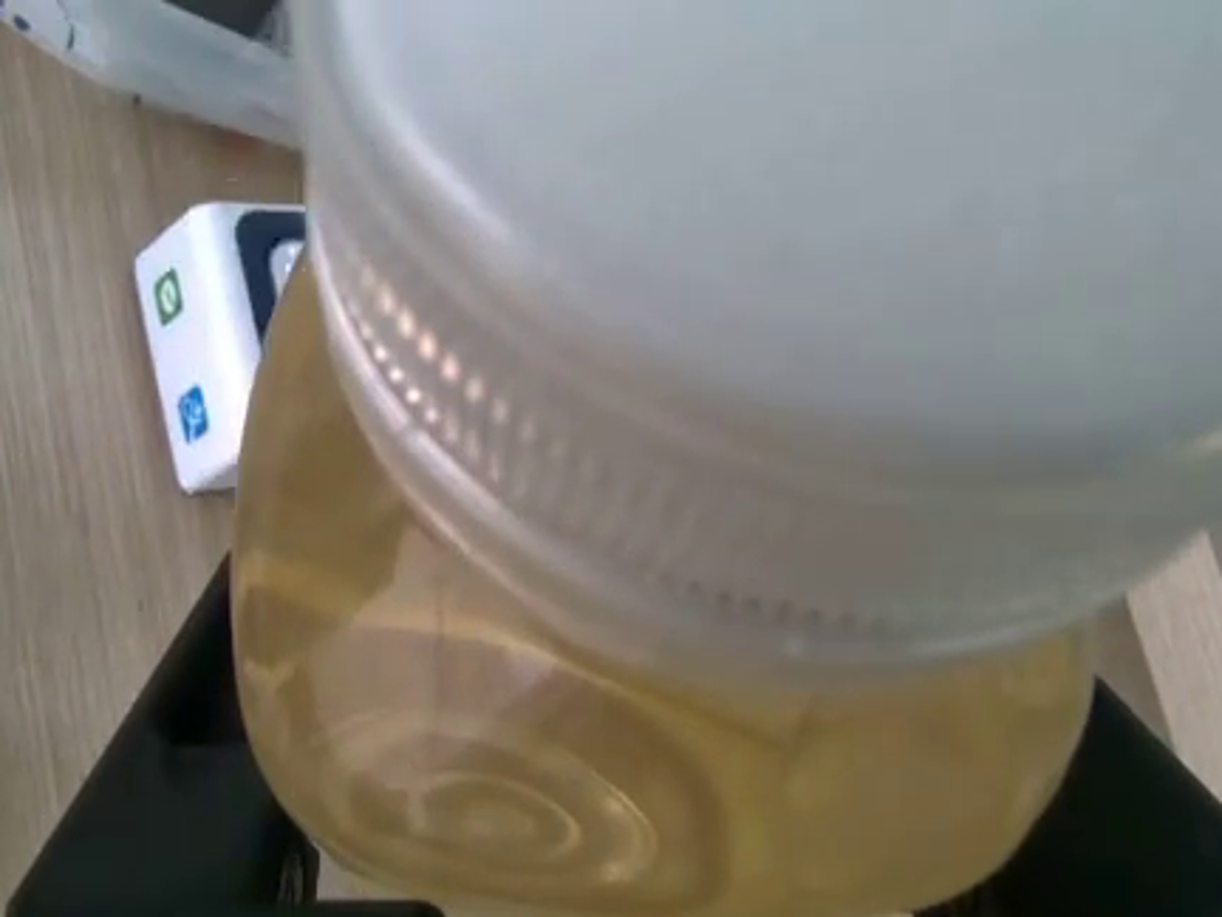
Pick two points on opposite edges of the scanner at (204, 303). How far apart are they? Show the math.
Real size ≈ 8.9 cm
Edges: (168, 437), (233, 203)
Size in the image = sqrt((233 - 168)^2 + (437 - 203)^2) = 243 px
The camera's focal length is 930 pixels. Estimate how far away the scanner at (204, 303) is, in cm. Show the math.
Depth = focal length * real size / size in the image = 930 * 8.9 / 243 = 34.1 cm
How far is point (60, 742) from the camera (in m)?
0.31
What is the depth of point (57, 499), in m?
0.32
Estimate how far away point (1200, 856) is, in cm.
6.7
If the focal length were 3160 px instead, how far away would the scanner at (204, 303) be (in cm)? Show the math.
Depth = focal length * real size / size in the image = 3160 * 8.9 / 243 = 115.7 cm
